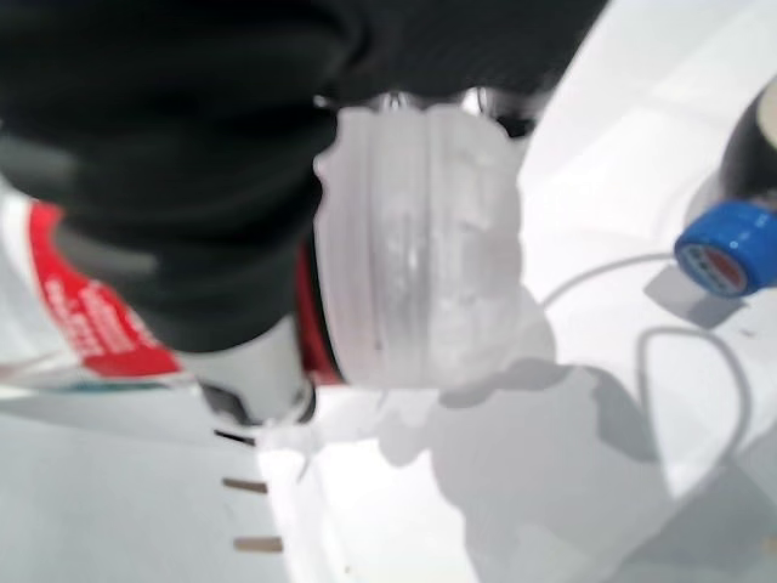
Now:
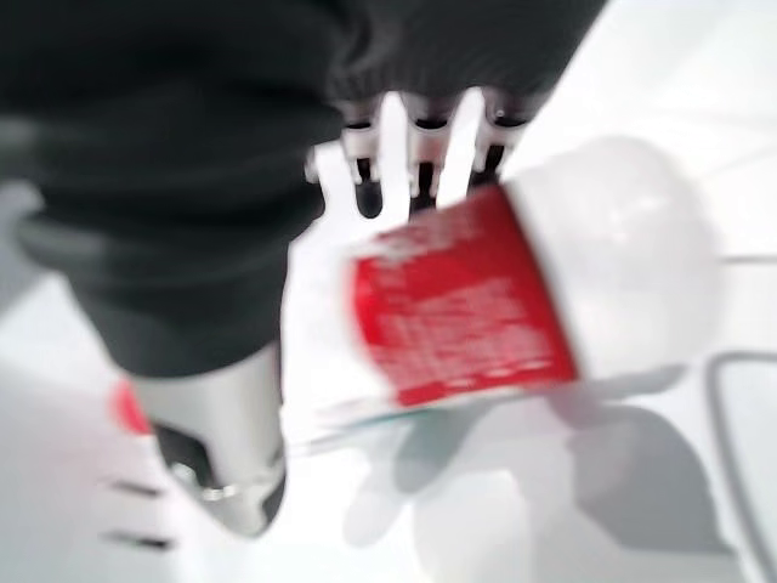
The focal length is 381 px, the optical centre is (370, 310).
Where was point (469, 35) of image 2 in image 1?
on the gripper
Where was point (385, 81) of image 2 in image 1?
on the gripper
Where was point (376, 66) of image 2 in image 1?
on the gripper
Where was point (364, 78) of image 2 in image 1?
on the gripper
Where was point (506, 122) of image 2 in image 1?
on the gripper
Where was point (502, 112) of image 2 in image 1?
on the gripper
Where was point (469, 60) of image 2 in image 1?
on the gripper
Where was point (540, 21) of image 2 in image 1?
on the gripper
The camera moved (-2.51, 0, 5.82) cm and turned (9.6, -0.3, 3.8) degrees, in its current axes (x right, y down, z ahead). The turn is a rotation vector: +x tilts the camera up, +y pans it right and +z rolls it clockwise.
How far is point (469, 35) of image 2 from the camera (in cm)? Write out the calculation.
Match in image 1: it moves with the camera, so can't triangulate
Depth by eye ≈ 6.7 cm
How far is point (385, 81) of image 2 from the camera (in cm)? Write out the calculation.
Match in image 1: it moves with the camera, so can't triangulate
Depth by eye ≈ 7.8 cm
